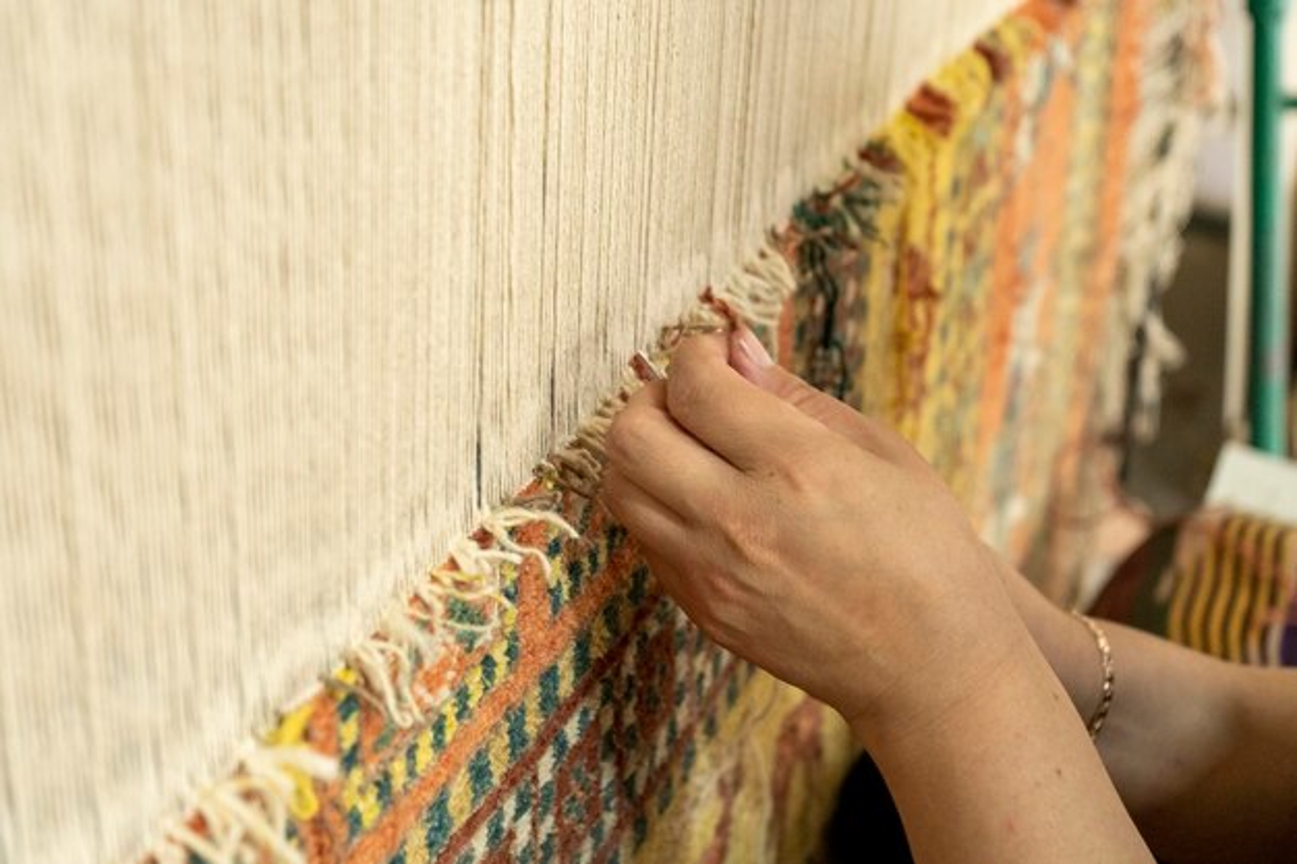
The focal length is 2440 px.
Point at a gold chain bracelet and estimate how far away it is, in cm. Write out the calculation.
Pixel: (1105, 670)
Endpoints: (1088, 616), (1097, 738)
Apparent size = √((1097 − 1088)² + (738 − 616)²) = 122 px
Actual size ≈ 4.2 cm
Distance from the camera = focal length × actual size / apparent size = 2440 × 4.2 / 122 = 84.0 cm
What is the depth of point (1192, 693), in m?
0.857
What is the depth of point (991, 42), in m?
1.013
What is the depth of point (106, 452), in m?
0.511
